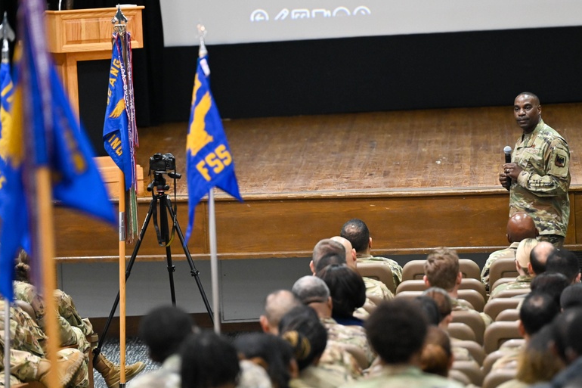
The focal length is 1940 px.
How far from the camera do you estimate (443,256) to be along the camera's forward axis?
8733 mm

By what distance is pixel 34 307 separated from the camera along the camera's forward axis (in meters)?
9.97

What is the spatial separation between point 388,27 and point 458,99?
1062 mm

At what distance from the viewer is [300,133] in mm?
18696

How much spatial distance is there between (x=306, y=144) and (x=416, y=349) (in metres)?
12.2

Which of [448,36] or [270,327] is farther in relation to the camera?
[448,36]

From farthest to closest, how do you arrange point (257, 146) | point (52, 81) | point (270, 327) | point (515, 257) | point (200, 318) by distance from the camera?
point (257, 146) > point (200, 318) > point (515, 257) > point (270, 327) > point (52, 81)

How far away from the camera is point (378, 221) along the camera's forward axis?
1448 centimetres

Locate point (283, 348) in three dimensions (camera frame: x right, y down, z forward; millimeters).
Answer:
(-22, 480, 6044)

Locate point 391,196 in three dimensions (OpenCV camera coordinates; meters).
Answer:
(0.74, 0.02, 14.38)

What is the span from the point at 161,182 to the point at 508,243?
3172mm

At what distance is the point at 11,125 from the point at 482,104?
1343cm

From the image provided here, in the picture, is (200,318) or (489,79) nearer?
(200,318)

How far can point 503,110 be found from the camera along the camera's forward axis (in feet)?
62.7

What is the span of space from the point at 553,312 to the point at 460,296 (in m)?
2.56

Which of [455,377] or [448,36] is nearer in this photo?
[455,377]

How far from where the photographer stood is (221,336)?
570cm

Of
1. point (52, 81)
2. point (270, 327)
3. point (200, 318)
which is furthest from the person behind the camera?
point (200, 318)

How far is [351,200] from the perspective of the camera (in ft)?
47.6

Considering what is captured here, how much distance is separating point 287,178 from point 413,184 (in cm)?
121

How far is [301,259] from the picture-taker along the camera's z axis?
592 inches

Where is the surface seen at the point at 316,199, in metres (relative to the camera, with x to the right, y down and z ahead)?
(0.19, 0.04, 14.56)

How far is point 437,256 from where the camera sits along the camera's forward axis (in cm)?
876
